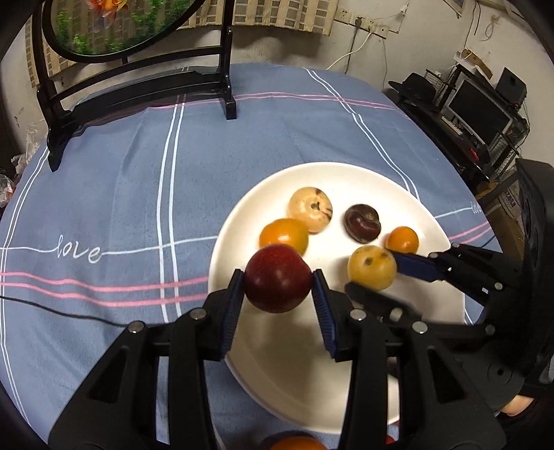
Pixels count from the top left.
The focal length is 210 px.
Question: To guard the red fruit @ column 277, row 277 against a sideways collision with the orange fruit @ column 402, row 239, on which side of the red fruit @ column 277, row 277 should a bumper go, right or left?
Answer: right

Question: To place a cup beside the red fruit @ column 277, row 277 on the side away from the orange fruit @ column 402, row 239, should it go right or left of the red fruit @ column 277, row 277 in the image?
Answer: left

